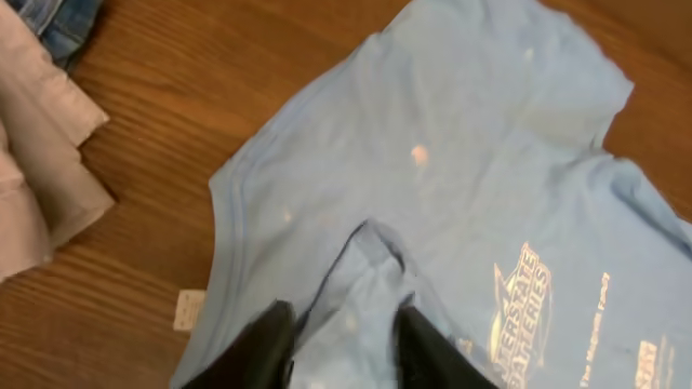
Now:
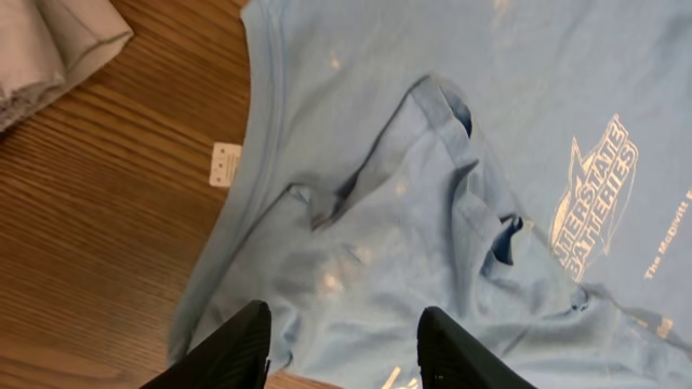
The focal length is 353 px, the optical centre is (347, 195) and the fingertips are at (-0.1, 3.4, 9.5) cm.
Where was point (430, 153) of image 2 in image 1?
[373, 287]
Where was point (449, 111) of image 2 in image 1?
[386, 250]
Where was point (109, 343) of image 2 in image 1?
out of view
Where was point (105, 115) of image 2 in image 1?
[80, 271]
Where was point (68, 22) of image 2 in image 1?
[61, 201]
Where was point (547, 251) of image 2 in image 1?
[489, 369]
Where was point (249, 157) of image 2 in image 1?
[211, 301]
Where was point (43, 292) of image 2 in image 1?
out of view
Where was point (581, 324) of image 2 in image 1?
out of view
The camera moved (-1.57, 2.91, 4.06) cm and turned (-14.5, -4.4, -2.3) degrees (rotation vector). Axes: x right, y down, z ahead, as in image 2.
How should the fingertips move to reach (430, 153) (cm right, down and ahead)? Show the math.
Match in image 1: (373, 287)
Lens distortion: small
With the camera's turn undone = (373, 287) rotated by (14.5, 4.4, 2.3) degrees = (397, 197)
Disparity in y = 197 - 153 = 44 px
Pixels from centre = 197 - 195 = 2 px
Depth = (focal length · move down - pixels from centre · move ahead) / disparity = (353 · 2.91 - 2 · 4.06) / 44 = (1027.23 - 8.12) / 44 = 1019.11 / 44 = 23.2 cm
Right of the camera = (x - centre x) · depth / focal length = (430 - 347) · 23.2 / 353 = 5.5 cm
Down from the camera = (y - centre y) · depth / focal length = (153 - 195) · 23.2 / 353 = -2.8 cm
From the fingertips = (right, down, depth) - fingertips = (5.5, -2.8, 23.2) - (-0.1, 3.4, 9.5) = (5.6, -6.2, 13.7) cm
Between the fingers? no
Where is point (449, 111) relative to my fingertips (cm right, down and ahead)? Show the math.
Match in image 1: (386, 250)
Lens distortion: small
With the camera's turn undone = (386, 250) rotated by (14.5, 4.4, 2.3) degrees = (413, 162)
Disparity in y = 162 - 111 = 51 px
Pixels from centre = 162 - 195 = -33 px
Depth = (focal length · move down - pixels from centre · move ahead) / disparity = (353 · 2.91 - (-33) · 4.06) / 51 = (1027.23 - (-133.98)) / 51 = 1161.21 / 51 = 22.8 cm
Right of the camera = (x - centre x) · depth / focal length = (449 - 347) · 22.8 / 353 = 6.6 cm
Down from the camera = (y - centre y) · depth / focal length = (111 - 195) · 22.8 / 353 = -5.4 cm
From the fingertips = (right, down, depth) - fingertips = (6.6, -5.4, 22.8) - (-0.1, 3.4, 9.5) = (6.7, -8.8, 13.3) cm
Between the fingers? no
